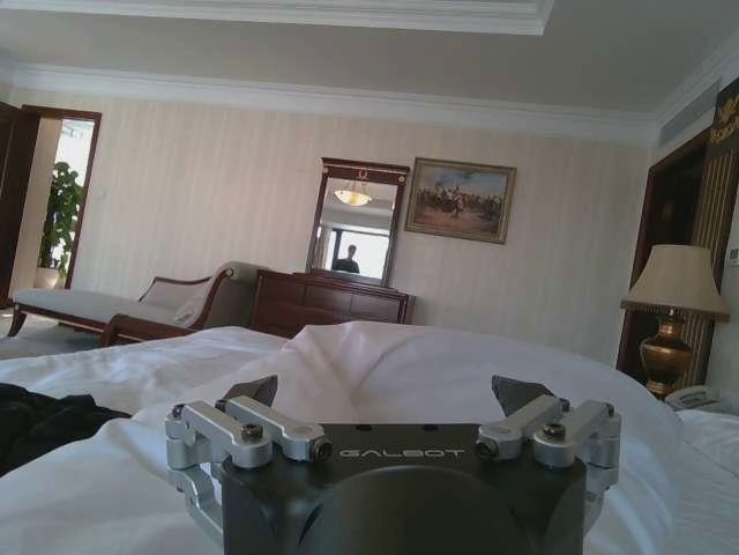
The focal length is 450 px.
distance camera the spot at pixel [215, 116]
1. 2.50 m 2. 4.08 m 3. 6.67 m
2. 4.08 m
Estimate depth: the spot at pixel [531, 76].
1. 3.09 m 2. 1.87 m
1. 3.09 m
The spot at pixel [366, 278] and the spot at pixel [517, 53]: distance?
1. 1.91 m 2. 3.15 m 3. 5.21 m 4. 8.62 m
1. 1.91 m
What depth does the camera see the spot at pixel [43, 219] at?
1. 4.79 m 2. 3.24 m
1. 4.79 m
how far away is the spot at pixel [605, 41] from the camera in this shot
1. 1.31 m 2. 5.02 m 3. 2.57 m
3. 2.57 m
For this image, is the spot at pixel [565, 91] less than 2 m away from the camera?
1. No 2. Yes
1. No
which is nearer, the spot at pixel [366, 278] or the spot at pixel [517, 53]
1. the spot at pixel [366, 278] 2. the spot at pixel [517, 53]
2. the spot at pixel [517, 53]
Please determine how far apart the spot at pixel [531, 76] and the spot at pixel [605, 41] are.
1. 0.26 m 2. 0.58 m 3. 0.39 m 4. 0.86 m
2. 0.58 m
